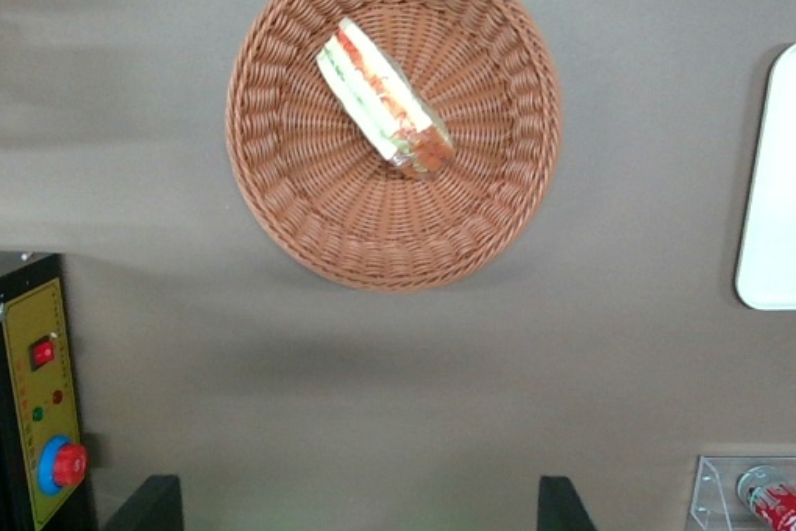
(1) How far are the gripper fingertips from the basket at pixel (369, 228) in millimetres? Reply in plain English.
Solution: Right now, the basket is 447 mm from the gripper tips.
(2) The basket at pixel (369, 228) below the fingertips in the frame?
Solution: No.
